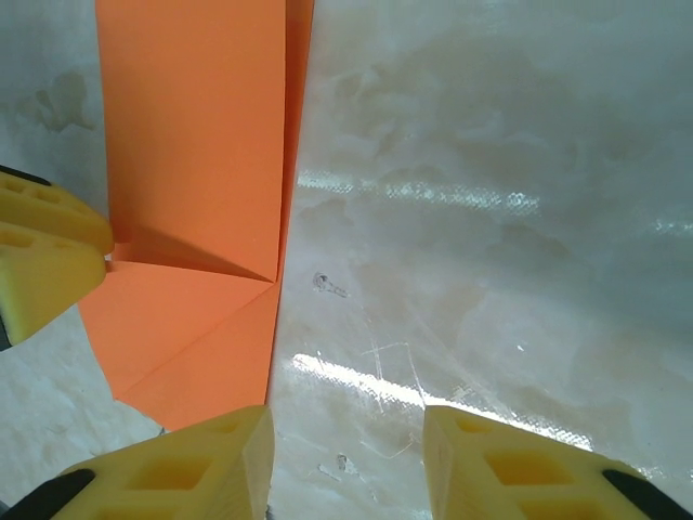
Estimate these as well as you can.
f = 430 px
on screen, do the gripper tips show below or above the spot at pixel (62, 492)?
above
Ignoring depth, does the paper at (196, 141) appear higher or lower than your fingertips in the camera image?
higher
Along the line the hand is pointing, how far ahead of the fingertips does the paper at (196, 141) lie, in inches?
4.2
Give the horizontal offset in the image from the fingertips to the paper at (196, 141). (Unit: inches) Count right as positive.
-2.4
